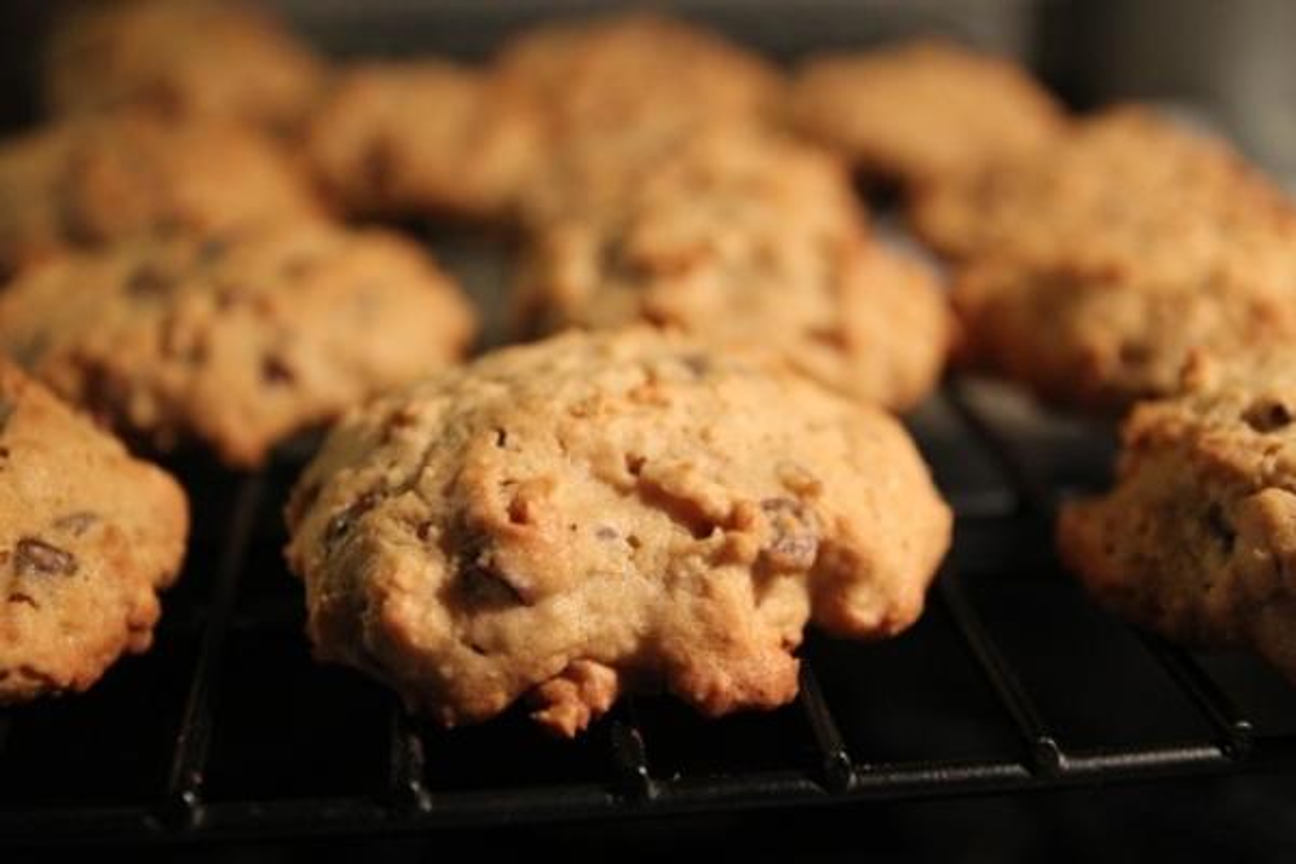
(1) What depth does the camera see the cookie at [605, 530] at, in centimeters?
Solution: Approximately 22.1 cm.
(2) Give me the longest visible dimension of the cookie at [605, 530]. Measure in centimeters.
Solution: Approximately 6.3 cm.
